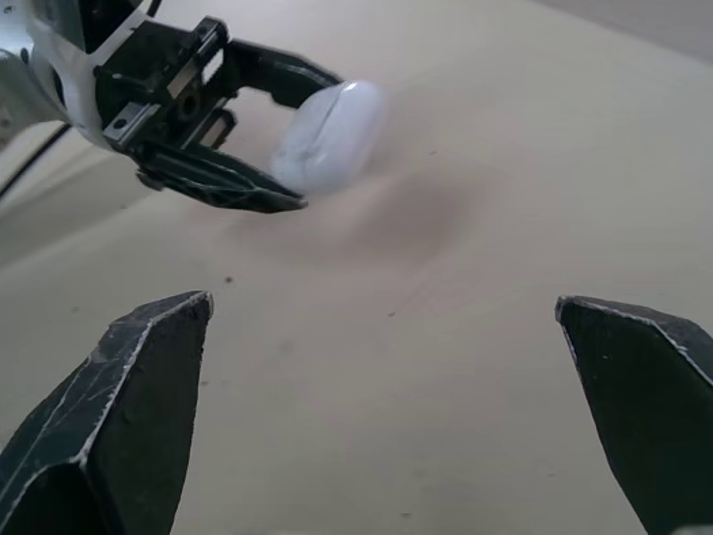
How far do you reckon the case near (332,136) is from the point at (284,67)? Around 66 mm, point to point.
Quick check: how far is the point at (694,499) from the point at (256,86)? Approximately 250 mm.
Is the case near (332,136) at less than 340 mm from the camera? Yes.
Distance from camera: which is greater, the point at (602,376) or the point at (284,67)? I'd go with the point at (284,67).
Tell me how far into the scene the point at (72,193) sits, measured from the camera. It's 331 mm away.
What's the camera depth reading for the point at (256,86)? 266 mm or so.
